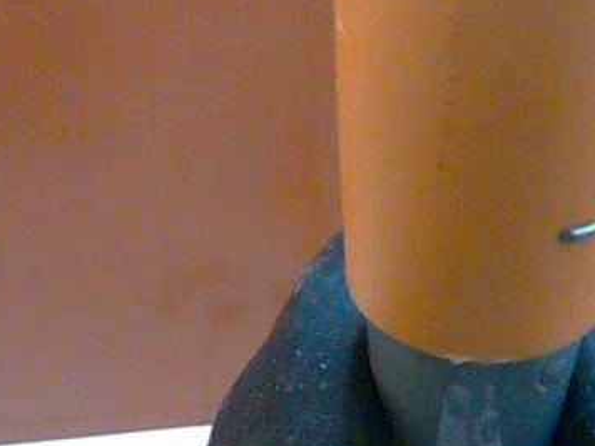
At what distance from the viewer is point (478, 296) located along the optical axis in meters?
0.054

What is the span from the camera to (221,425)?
66 mm

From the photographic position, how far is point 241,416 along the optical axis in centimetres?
6.4

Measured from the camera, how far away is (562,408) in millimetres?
66

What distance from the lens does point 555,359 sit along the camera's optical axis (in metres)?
0.059

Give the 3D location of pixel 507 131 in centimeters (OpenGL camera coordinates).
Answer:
(1.7, 0.8, -5.4)

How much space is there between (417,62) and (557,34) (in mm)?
11

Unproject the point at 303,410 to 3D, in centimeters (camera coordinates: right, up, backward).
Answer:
(0.1, -1.7, -6.2)

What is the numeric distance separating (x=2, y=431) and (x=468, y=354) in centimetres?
111.2

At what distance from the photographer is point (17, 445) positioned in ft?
3.304

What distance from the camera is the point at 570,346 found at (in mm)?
60

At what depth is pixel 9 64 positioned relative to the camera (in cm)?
68.2

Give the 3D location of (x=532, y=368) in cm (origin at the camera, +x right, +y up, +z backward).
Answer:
(2.1, -1.3, -5.9)

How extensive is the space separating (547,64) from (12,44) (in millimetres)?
695

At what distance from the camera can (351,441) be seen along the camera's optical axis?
61 millimetres
